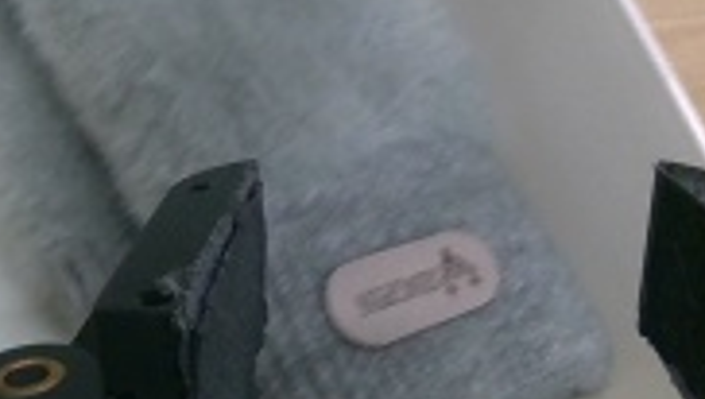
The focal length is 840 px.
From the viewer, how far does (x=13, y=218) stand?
0.19 m

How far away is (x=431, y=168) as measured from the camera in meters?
0.17

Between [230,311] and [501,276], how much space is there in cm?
8.7

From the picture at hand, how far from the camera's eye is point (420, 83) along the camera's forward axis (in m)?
0.18

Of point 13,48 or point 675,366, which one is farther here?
point 13,48

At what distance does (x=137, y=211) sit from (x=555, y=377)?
0.278 ft

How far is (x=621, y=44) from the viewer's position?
0.18 metres

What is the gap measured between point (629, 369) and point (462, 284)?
53mm

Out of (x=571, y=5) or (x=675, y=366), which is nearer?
(x=675, y=366)

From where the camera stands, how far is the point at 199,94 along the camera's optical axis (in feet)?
0.52

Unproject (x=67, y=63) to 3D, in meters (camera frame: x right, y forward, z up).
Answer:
(-0.055, 0.163, 0.026)

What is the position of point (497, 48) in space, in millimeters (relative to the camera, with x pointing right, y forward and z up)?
(35, 201, 37)

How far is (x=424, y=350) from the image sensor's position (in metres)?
0.15

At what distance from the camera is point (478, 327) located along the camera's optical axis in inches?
6.20

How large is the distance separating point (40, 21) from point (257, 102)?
4.7cm

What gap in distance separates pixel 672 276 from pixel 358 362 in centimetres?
6.4

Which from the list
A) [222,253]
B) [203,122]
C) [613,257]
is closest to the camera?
[222,253]

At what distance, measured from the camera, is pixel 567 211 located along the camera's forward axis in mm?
189

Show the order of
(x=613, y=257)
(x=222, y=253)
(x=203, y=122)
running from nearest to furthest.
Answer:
(x=222, y=253) < (x=203, y=122) < (x=613, y=257)

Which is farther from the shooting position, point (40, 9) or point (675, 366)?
point (40, 9)

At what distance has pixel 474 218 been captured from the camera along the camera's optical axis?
0.17m

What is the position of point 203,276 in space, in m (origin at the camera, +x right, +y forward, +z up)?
(-0.014, 0.080, -0.007)
